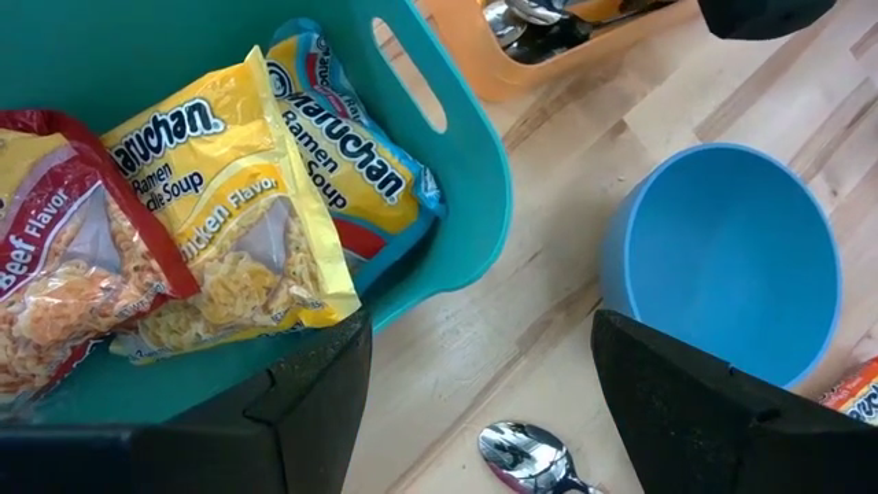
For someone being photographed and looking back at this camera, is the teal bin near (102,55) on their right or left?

right

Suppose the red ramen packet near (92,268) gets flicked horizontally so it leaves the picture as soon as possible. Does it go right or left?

left

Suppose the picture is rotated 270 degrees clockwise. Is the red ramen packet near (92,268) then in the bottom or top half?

bottom

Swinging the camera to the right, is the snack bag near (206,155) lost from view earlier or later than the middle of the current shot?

earlier

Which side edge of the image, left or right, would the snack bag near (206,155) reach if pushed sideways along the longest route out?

right

